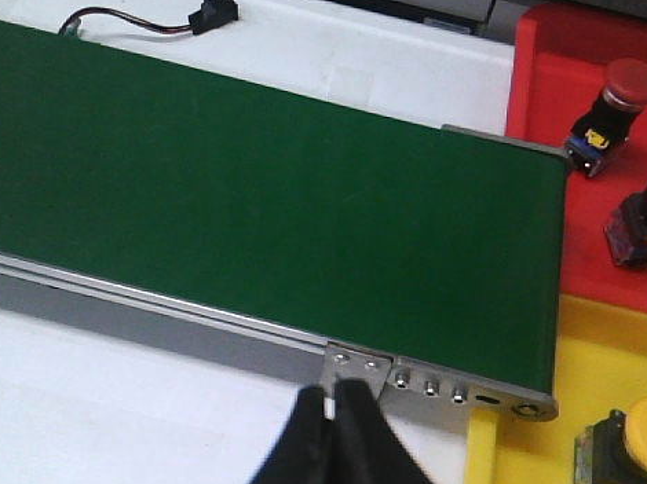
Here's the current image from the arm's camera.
What's the remaining forward stroke to the red button at 636,83?
=> 0.339 m
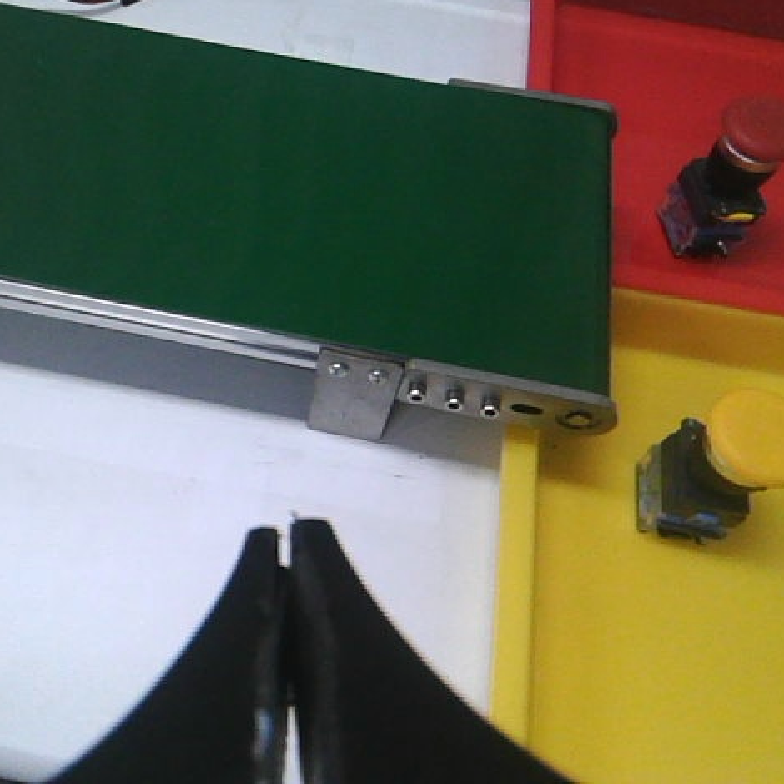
What's the remaining forward stroke to the yellow button at 763,442?
=> 0.169 m
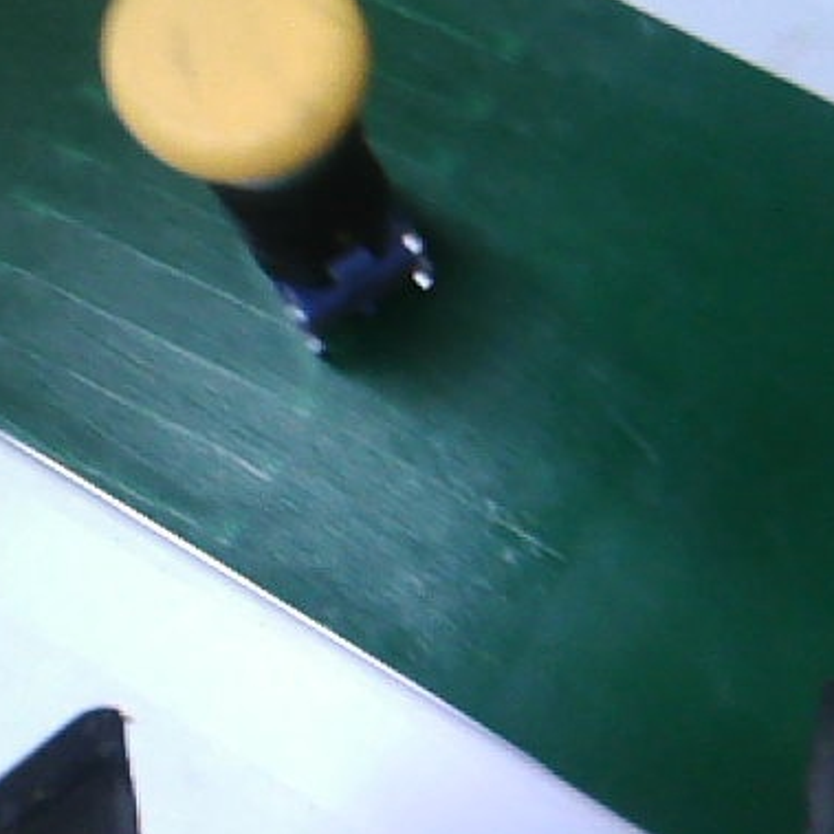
What's the remaining forward stroke to the yellow button?
=> 0.062 m
